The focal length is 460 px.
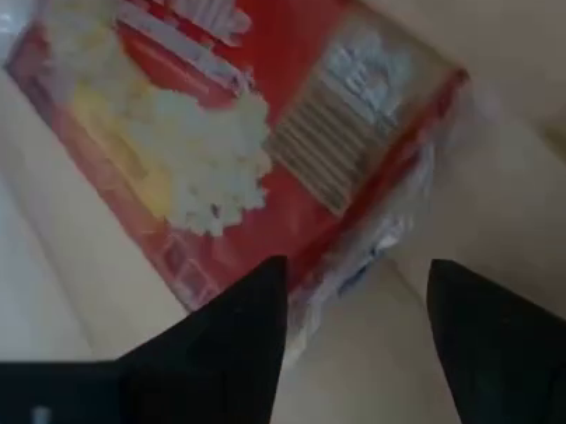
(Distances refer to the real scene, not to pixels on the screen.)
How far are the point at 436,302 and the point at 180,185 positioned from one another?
0.274 ft

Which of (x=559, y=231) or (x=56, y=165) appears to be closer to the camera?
(x=559, y=231)

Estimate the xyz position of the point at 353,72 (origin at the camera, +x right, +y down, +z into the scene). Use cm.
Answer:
(1.7, -3.3, 10.4)

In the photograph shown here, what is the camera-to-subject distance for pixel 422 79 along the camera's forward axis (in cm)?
9.6

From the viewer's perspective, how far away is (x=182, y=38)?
0.444 ft

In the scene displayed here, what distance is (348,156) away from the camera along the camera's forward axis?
0.352 feet

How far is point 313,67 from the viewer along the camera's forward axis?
11.0 centimetres

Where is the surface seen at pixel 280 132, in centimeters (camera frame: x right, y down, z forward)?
(0.0, -2.1, 11.7)

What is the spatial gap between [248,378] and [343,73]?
0.233 feet

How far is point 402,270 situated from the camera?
4.59 inches

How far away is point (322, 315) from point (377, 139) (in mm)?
56

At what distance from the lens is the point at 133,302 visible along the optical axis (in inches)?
7.23

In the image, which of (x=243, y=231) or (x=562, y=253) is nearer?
(x=562, y=253)

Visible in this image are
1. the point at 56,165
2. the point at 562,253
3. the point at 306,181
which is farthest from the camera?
the point at 56,165

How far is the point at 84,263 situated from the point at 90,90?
7.6 cm

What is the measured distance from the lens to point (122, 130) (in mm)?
156

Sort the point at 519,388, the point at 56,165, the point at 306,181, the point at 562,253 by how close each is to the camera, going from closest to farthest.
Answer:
the point at 519,388, the point at 562,253, the point at 306,181, the point at 56,165

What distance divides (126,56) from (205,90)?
3.8 cm

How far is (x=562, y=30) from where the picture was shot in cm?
9.1

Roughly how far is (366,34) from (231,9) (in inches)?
1.63

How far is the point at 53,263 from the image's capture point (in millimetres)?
216

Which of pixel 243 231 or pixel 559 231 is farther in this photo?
pixel 243 231

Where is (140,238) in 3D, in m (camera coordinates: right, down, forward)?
(-0.046, 0.009, 0.154)
